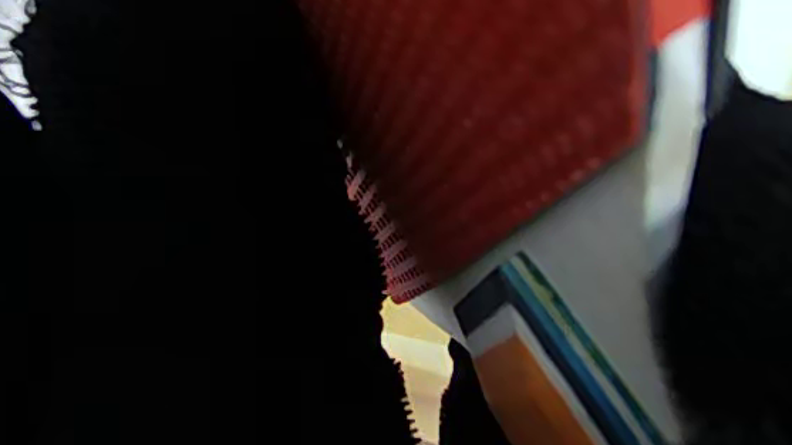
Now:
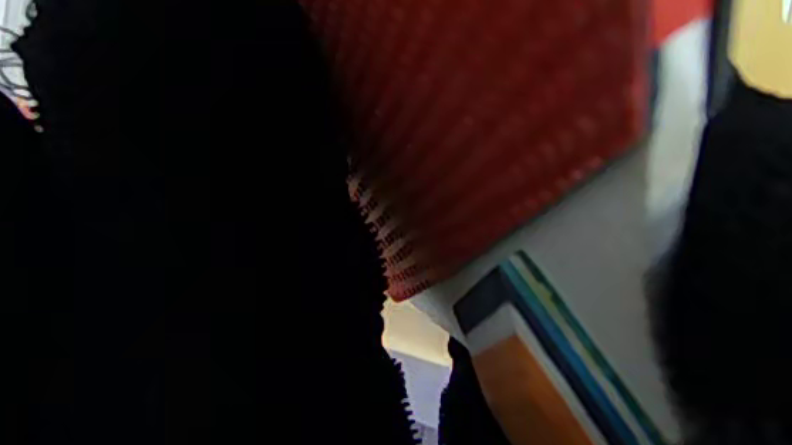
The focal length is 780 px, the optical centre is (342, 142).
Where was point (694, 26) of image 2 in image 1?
on the gripper
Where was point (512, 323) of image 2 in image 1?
on the gripper
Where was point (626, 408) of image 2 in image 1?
on the gripper
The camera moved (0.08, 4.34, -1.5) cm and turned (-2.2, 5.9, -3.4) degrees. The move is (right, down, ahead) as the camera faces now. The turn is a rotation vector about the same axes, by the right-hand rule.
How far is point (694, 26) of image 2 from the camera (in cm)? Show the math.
Match in image 1: it moves with the camera, so can't triangulate
Estimated depth ≈ 6.0 cm
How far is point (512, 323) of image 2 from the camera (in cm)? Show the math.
Match in image 1: it moves with the camera, so can't triangulate
Estimated depth ≈ 9.0 cm
